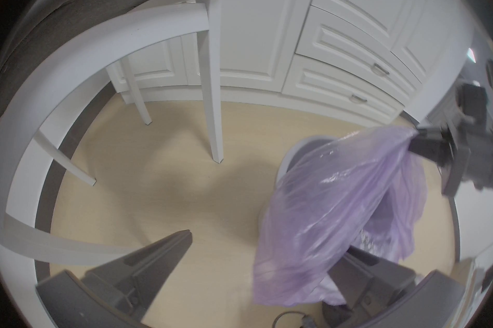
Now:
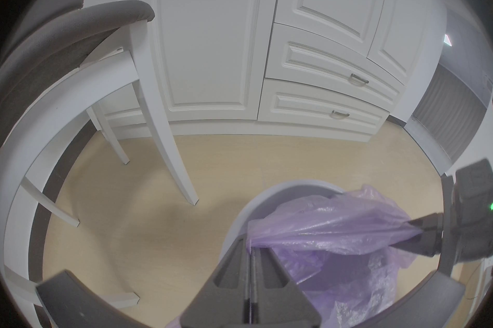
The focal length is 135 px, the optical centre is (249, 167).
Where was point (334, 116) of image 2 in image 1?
[353, 100]
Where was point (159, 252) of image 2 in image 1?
[183, 205]
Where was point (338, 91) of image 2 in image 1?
[360, 77]
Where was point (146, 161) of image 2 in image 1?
[170, 121]
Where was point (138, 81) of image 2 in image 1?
[206, 31]
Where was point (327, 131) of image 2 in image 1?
[344, 113]
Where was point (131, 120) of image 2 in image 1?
[156, 82]
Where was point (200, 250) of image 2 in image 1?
[223, 204]
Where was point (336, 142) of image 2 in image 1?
[351, 126]
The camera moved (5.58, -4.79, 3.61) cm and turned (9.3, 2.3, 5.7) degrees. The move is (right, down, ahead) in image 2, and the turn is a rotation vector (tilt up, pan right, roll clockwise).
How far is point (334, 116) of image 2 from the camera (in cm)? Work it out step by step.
Same point in image 1: (353, 100)
Lens distortion: too large to triangulate
Depth ≈ 55.7 cm
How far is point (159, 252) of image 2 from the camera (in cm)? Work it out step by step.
Same point in image 1: (183, 205)
Lens distortion: too large to triangulate
Depth ≈ 27.8 cm
